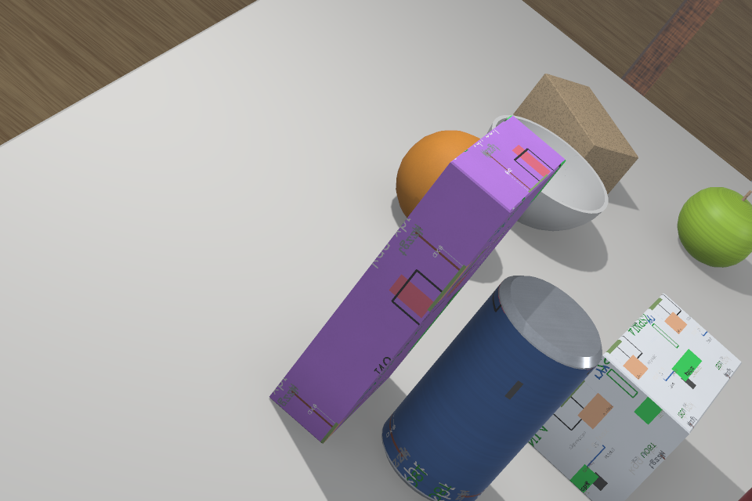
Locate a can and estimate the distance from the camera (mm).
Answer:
[491,390], 865 mm

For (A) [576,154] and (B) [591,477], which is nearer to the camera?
(B) [591,477]

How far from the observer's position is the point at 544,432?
1.002m

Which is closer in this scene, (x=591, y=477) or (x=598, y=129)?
(x=591, y=477)

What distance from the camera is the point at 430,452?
89.1 cm

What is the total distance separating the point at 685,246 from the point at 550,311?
0.498m

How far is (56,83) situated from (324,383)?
1.781 m

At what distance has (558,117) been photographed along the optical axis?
132.2cm

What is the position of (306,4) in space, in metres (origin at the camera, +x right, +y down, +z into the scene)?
(-0.054, -0.191, 1.294)

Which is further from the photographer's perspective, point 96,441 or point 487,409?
point 487,409

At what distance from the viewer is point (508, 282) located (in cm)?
87.6

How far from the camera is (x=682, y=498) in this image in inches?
41.89

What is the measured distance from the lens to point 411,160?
110.1cm

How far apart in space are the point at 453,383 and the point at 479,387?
0.017m

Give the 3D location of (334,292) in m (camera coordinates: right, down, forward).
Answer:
(-0.025, 0.025, 1.010)

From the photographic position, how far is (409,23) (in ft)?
4.532

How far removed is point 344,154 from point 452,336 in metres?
0.169

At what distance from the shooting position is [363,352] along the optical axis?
86.4 cm
